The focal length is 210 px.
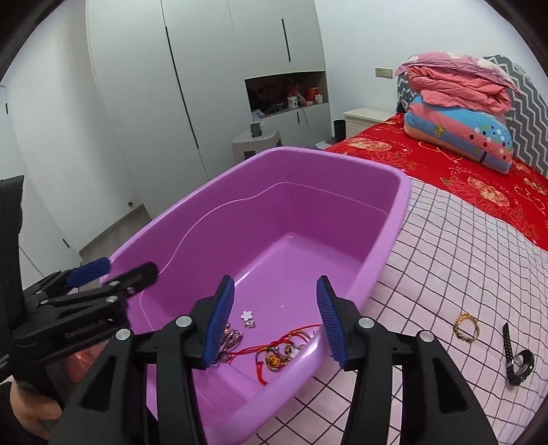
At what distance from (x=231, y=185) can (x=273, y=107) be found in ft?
5.95

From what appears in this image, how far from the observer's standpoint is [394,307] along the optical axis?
0.946 ft

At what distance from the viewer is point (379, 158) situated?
694mm

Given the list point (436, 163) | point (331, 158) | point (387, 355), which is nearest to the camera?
point (387, 355)

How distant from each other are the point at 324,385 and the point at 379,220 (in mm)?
250

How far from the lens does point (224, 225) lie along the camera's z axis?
1.087ft

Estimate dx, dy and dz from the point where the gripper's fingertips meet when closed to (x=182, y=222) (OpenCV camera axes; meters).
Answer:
(-0.131, -0.052, 0.145)

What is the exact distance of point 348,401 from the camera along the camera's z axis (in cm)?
20.1

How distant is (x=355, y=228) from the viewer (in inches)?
13.12

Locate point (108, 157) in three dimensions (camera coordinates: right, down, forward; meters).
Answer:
(-1.460, -0.662, 1.328)

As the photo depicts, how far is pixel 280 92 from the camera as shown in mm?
1902

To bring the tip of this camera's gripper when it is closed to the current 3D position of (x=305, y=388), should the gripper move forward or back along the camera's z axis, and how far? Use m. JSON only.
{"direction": "forward", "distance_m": 0.096}

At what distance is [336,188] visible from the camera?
1.058 ft

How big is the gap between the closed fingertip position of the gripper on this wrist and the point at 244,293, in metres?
0.25

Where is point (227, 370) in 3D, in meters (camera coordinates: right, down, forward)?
(-0.072, 0.204, 0.261)

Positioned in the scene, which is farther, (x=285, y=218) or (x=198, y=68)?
(x=198, y=68)

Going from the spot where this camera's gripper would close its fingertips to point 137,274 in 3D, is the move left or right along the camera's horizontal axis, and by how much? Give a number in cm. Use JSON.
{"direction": "left", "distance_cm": 10.2}

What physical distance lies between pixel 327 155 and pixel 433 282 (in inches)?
11.67

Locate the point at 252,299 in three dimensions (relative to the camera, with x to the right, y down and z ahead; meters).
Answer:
(-0.040, 0.114, 0.350)

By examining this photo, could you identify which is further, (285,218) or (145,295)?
(285,218)

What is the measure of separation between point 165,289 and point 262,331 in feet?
0.53

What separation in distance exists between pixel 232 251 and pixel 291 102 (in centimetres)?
201.6

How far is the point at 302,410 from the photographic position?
0.663 feet

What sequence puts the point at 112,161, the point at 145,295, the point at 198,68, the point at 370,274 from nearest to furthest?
the point at 370,274
the point at 145,295
the point at 198,68
the point at 112,161

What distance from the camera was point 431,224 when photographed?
0.41m

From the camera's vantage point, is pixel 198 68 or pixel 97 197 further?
pixel 97 197

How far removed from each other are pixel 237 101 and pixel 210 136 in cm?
35.3
